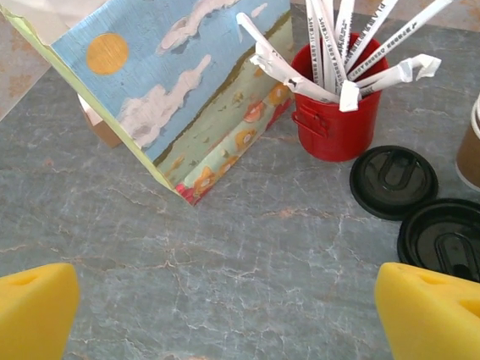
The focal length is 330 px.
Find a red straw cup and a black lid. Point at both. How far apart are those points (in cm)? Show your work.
Red straw cup: pixel (335, 135), depth ≈ 35.2 cm
Black lid: pixel (392, 180), depth ≈ 35.8 cm
Difference in the image plane ≈ 8.0 cm
Depth difference = 35.8 - 35.2 = 0.6 cm
Straight-line distance = √(difference in the image plane² + depth difference²) = √(8.0² + 0.6²) = 8.0 cm
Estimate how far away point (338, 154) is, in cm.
38.6
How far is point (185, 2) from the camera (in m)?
0.244
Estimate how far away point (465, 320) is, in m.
0.062
